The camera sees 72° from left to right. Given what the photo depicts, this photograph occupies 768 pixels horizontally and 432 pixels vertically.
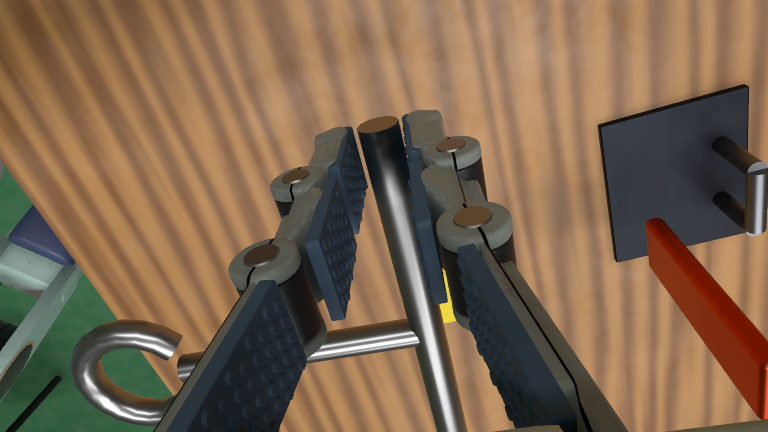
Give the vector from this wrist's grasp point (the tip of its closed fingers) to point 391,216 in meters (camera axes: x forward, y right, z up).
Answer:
(0.012, 0.003, -0.013)

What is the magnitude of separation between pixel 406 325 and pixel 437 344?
0.014 meters

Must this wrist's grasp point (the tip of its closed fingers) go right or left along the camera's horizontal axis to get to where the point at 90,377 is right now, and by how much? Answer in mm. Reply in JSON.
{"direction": "left", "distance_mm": 126}

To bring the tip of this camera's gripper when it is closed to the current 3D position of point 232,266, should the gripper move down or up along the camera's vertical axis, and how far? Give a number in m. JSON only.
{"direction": "down", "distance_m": 0.024}

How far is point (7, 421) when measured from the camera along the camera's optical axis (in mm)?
1900

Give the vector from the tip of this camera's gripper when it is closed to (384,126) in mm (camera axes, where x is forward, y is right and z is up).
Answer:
(-1, 0, 16)

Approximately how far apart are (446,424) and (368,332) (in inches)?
2.35

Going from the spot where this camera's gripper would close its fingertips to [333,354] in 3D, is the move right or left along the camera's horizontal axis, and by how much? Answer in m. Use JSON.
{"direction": "left", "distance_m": 0.020}

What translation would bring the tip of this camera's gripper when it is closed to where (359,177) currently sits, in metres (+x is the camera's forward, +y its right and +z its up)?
(0.013, -0.008, 0.001)

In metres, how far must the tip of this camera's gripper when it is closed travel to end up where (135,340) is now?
0.127

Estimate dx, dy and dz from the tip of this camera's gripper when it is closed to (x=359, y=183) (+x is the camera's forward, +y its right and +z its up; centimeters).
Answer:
(0.7, -0.8, -0.2)

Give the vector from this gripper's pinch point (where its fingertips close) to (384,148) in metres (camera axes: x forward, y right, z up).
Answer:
(0.000, 0.000, 0.009)

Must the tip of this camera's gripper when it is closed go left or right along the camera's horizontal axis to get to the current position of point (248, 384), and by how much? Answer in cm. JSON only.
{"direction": "left", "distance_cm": 2.4}

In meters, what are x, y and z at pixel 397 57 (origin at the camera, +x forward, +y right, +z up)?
(0.467, 0.012, 0.140)

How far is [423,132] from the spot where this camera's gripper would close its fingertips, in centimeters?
2.0

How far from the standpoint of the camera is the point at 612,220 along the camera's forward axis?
53.7 cm

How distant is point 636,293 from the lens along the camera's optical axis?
591 millimetres

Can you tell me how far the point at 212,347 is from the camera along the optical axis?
9.5cm

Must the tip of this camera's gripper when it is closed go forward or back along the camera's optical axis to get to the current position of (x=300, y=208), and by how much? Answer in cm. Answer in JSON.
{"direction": "back", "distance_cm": 3.2}

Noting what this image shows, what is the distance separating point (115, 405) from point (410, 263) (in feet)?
0.499
